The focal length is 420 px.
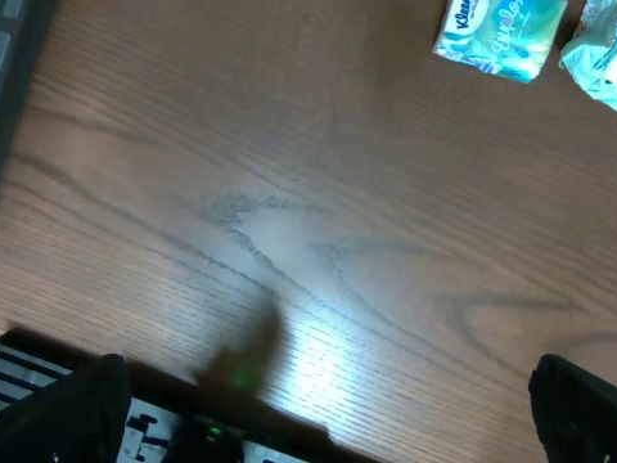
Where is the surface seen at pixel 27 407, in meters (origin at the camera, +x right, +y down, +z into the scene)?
(-0.048, 0.030, 0.073)

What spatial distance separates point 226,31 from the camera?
31.3cm

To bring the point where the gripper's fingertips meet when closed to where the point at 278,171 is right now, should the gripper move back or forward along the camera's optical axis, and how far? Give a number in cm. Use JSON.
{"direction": "forward", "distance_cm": 23.6}

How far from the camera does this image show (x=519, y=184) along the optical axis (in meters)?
0.314

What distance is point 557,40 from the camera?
0.290 meters

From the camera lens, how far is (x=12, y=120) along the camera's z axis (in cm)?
34.0

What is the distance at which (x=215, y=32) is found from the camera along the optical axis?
1.031 feet

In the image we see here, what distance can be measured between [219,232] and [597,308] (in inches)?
12.39

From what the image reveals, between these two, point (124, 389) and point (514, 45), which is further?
point (514, 45)

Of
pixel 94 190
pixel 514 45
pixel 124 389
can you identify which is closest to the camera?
pixel 124 389

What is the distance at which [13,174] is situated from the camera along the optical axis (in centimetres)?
35.4

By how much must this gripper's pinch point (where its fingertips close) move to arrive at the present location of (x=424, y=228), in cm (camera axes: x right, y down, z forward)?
(8.9, -3.6, 23.3)

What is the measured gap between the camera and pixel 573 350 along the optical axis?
0.337m

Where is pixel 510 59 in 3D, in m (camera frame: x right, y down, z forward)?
(0.135, -0.114, 0.271)

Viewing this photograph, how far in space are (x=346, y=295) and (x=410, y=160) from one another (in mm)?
121

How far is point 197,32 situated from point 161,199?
0.433ft

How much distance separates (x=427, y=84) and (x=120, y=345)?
340 mm

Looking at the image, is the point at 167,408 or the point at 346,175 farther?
the point at 167,408

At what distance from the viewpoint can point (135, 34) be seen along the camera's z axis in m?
0.320

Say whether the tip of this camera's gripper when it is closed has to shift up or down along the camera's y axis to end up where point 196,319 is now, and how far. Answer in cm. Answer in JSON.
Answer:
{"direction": "down", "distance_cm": 4.2}

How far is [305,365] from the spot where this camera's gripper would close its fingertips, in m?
0.281

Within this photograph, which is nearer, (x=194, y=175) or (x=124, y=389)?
(x=124, y=389)

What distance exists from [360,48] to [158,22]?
0.502 feet

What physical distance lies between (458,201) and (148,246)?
256 millimetres

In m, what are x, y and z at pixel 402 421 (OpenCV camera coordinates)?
(0.084, 0.169, 0.366)

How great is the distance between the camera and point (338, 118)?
318mm

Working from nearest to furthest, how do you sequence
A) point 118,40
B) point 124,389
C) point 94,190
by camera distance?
1. point 124,389
2. point 118,40
3. point 94,190
